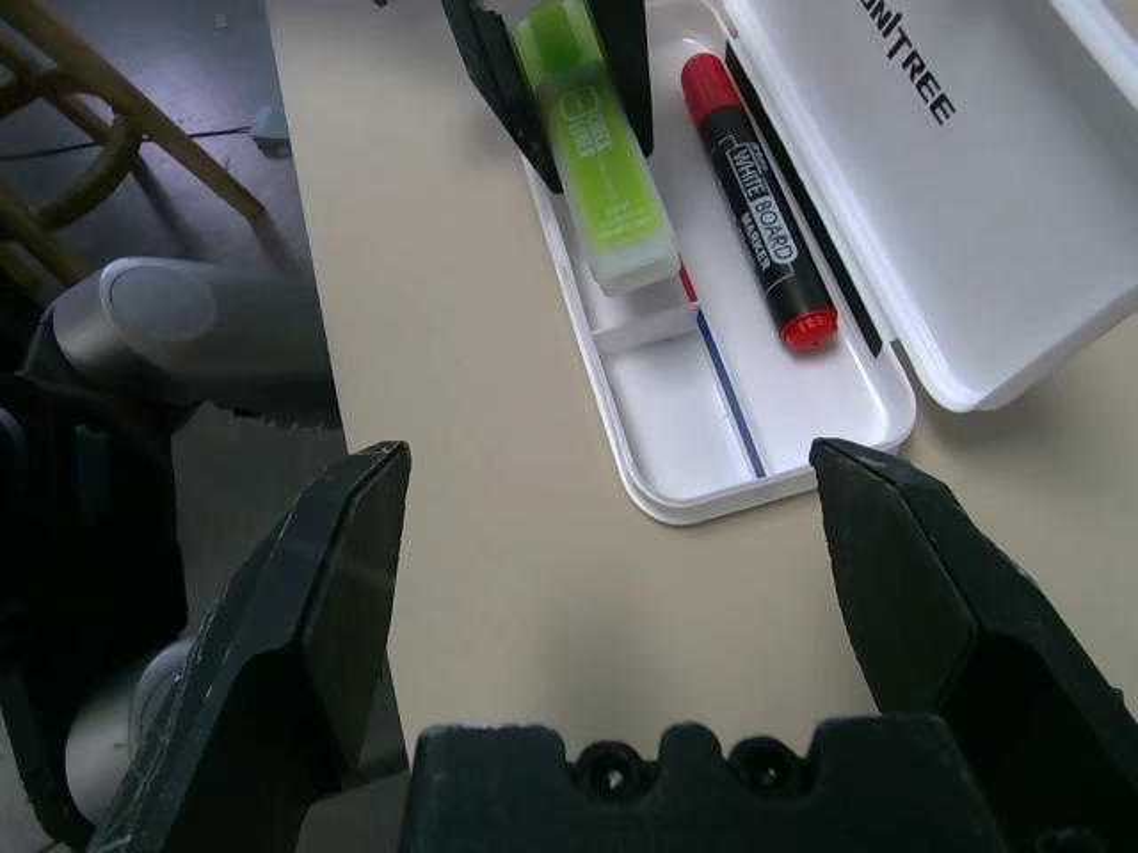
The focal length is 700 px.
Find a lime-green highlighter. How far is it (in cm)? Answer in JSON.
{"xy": [617, 214], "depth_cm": 20.3}
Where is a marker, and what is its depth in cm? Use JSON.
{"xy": [788, 276], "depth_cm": 21.4}
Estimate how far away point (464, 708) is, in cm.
19.9
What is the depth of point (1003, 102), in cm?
16.2
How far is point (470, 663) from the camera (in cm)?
20.3
